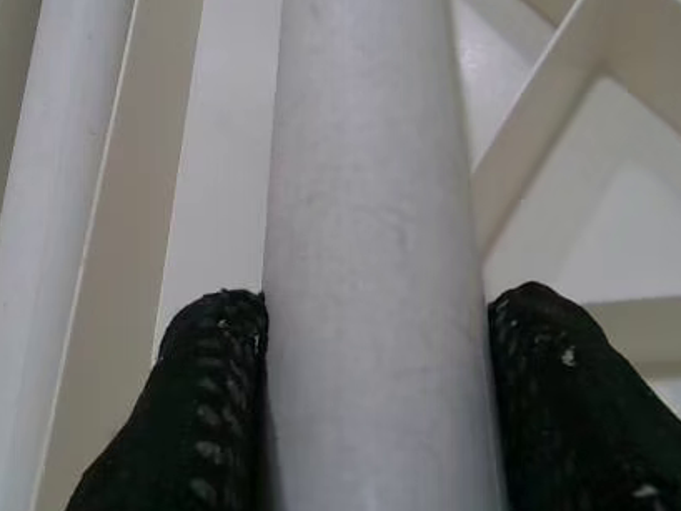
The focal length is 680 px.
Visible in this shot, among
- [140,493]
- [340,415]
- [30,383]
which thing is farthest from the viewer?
[30,383]

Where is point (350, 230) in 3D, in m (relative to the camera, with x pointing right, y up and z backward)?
(0.001, 0.003, -0.094)

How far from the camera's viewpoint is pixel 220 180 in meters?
0.147

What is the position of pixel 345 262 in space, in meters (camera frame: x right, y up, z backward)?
(0.001, -0.001, -0.091)

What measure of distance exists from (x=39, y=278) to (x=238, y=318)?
0.052 m

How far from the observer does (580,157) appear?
13.6 centimetres

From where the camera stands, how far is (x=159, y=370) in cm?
7.7

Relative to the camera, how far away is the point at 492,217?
13.1 centimetres

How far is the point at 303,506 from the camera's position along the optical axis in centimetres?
7.6

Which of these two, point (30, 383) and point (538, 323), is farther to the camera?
point (30, 383)

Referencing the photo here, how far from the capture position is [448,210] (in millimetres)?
98

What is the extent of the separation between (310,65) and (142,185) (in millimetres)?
51

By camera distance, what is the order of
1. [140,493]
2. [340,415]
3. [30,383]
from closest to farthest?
[140,493] → [340,415] → [30,383]

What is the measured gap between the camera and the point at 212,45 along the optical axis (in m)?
0.167

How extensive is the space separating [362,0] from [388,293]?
0.053 meters

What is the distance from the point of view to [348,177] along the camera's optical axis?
98 mm

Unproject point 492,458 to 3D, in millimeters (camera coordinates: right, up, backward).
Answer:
(18, -25, -82)

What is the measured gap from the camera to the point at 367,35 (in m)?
0.109

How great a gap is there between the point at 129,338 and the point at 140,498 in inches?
2.82

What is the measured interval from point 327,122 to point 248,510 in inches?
2.24

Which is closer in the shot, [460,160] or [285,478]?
[285,478]

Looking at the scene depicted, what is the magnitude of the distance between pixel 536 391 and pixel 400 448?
17mm
